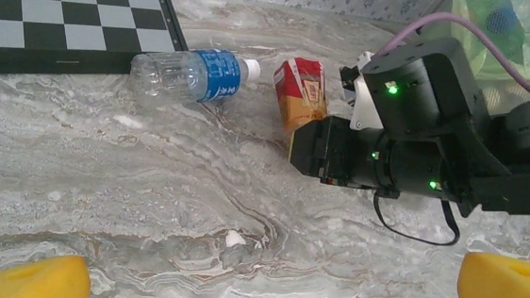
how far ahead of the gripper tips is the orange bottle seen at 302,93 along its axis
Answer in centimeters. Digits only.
37.6
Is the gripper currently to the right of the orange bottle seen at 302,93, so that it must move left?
no
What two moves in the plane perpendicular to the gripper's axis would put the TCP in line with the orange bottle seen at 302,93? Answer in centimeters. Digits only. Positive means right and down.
[3.9, 8.1]
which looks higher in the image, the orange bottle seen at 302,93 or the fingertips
the orange bottle seen at 302,93
